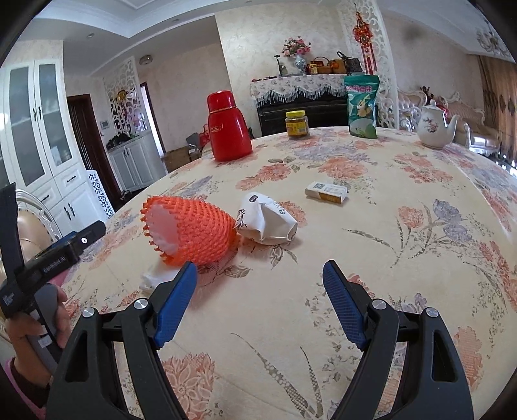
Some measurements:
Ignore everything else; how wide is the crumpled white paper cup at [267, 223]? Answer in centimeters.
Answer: about 7.7 cm
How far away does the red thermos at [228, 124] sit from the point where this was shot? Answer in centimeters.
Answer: about 58.5 cm
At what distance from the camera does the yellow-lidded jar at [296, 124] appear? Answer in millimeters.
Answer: about 690 mm
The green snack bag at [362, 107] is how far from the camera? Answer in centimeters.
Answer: about 56.7 cm
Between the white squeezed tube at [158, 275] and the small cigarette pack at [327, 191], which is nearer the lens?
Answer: the white squeezed tube
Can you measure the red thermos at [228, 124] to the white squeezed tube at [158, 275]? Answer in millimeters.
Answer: about 522 mm
